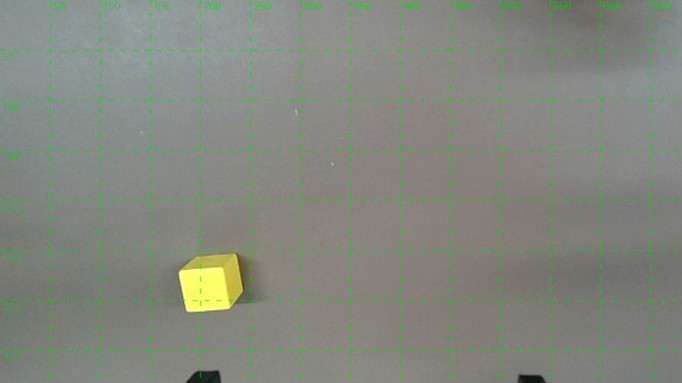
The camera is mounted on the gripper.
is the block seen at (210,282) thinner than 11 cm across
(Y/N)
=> Y.
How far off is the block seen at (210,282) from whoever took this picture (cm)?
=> 53.8 cm.
